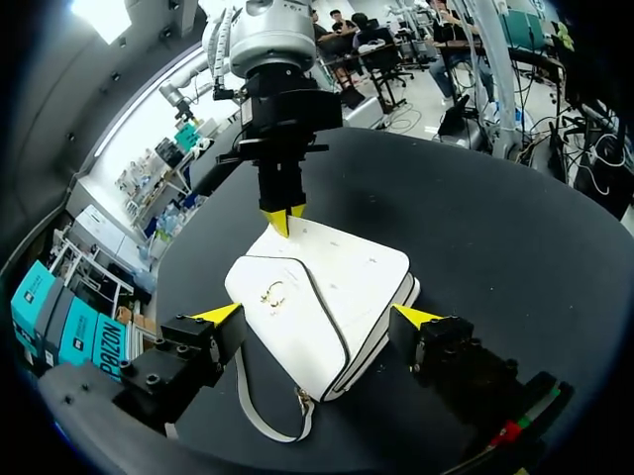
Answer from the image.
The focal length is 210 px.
What's the camera's distance to the bag at (337, 288) in inches? A rough figure will do. -> Somewhere near 7 inches.
Is the camera more than 16 inches away from the small gold clasp at (271, 294)? Return a boolean. -> false
How far away does pixel (387, 146) sit from the point where this was shot in inches? A rough figure will do. -> Around 13 inches.
Give me the range from the camera to pixel (319, 220). [inches] A rough figure will do. -> 12 inches or so.
Give the 3D distance separating the small gold clasp at (271, 294) and pixel (159, 135). [inches] A rough figure will do. -> Best guess: 190 inches.
Pixel (472, 250) — depth in inches? A rough figure will do. -> Depth: 7 inches.
